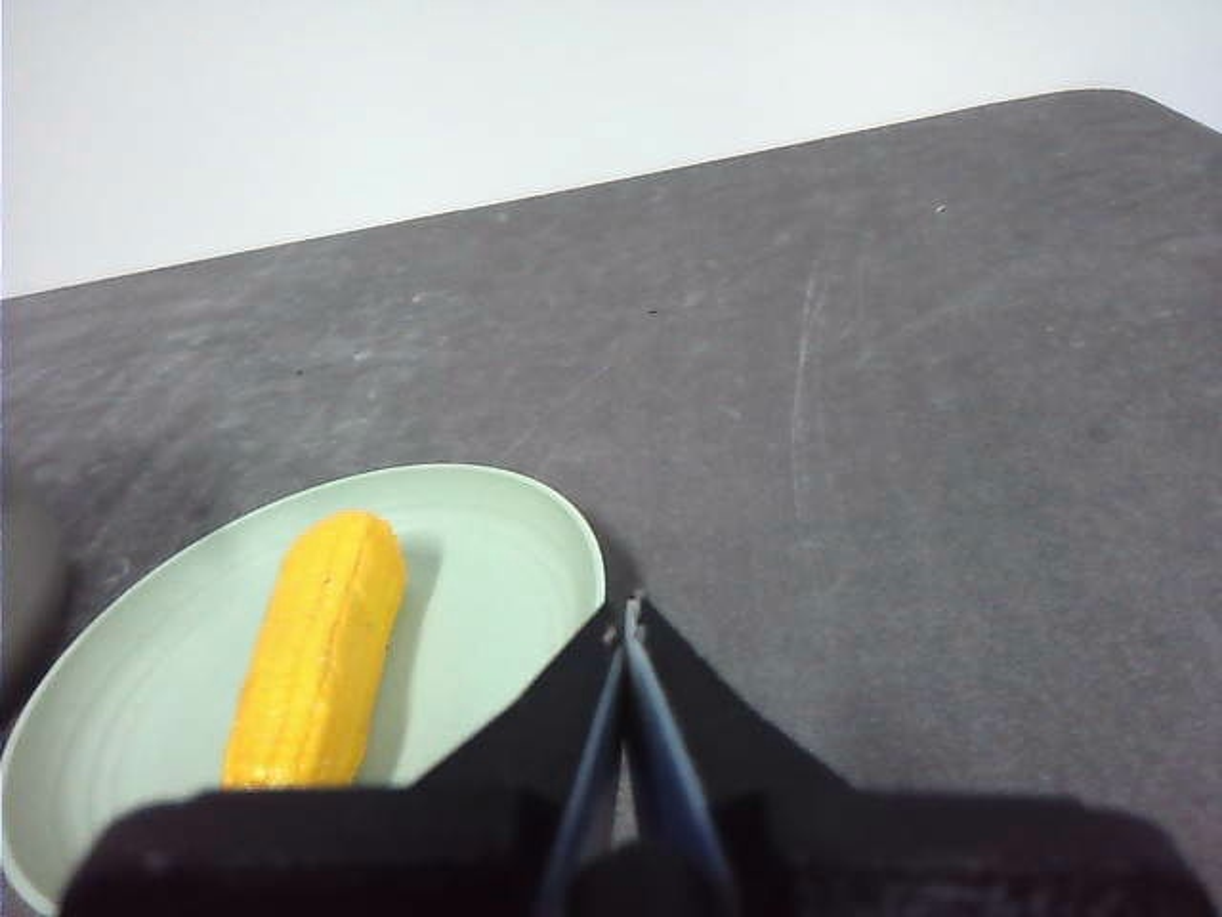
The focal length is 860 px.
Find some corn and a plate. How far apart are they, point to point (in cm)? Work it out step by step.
Corn: pixel (302, 717), depth ≈ 24.7 cm
Plate: pixel (121, 730), depth ≈ 30.1 cm
Gap in the image plane ≈ 8.6 cm
Depth gap = 30.1 - 24.7 = 5.4 cm
Straight-line distance = √(gap in the image plane² + depth gap²) = √(8.6² + 5.4²) = 10.2 cm
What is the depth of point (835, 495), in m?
0.339
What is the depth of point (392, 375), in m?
0.520
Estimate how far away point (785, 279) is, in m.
0.516
